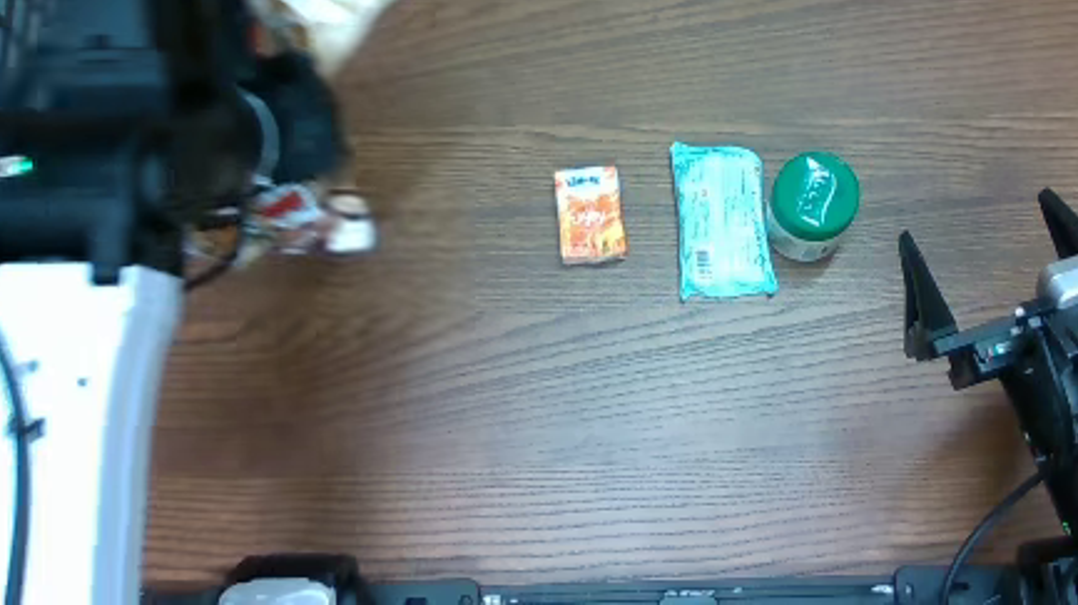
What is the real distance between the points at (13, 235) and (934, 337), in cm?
49.8
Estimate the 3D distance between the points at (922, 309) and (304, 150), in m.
0.378
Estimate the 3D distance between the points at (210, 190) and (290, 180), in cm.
12.7
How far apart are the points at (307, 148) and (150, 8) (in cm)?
14.1
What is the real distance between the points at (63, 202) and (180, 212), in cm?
4.2
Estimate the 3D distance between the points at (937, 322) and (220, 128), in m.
0.427
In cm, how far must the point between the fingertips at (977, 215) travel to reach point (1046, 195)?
4.7
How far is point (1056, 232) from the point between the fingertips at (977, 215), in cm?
5.5
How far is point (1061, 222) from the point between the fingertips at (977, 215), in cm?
5.6
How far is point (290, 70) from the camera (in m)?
0.587
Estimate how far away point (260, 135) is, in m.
0.555
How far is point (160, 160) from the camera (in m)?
0.425
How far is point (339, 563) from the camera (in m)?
0.692
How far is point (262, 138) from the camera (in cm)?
55.8
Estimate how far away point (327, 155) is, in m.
0.591
